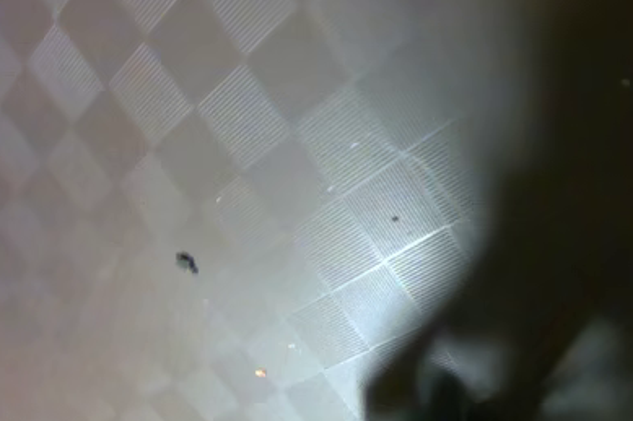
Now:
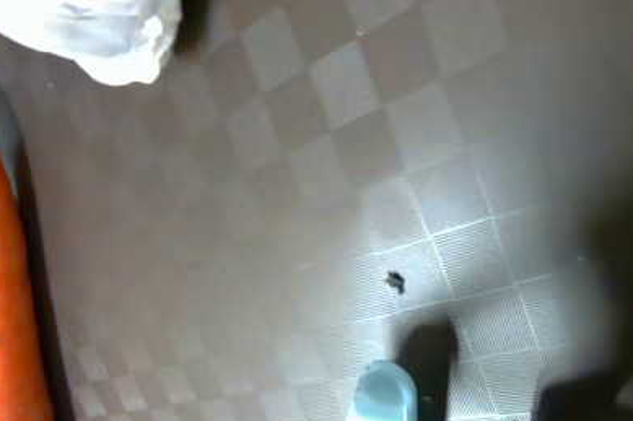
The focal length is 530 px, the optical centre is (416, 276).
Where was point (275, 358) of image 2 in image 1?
[119, 374]
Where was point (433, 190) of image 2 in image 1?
[183, 160]
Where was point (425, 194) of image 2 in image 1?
[181, 163]
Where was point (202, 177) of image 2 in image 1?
out of view
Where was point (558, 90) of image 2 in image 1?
[248, 21]
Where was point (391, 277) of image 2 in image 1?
[180, 259]
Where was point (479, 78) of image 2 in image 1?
[176, 31]
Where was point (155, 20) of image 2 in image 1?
out of view
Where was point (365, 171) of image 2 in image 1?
[118, 159]
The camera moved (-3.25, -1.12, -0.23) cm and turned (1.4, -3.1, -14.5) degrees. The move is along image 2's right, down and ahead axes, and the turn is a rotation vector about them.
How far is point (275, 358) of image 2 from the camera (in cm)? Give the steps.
Match in image 1: (119, 374)
Lens distortion: small
Without the rotation = (119, 374) rotated by (-1.4, 3.1, 14.5) degrees = (138, 312)
Shift in x = 138 - 275 = -137 px
Pixels from centre = 138 - 416 = -278 px
Depth = (focal length * move right - pixels from centre * move ahead) / shift = (530 * (-3.25) - (-278) * (-0.23)) / (-137) = (-1722.5 - 63.94) / (-137) = -1786.44 / (-137) = 13.0 cm
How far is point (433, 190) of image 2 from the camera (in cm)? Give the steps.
Match in image 1: (183, 160)
Lens distortion: small
Without the rotation = (183, 160) rotated by (-1.4, 3.1, 14.5) degrees = (251, 126)
Shift in x = 251 - 433 = -182 px
Pixels from centre = 251 - 416 = -165 px
Depth = (focal length * move right - pixels from centre * move ahead) / shift = (530 * (-3.25) - (-165) * (-0.23)) / (-182) = (-1722.5 - 37.95) / (-182) = -1760.45 / (-182) = 9.7 cm
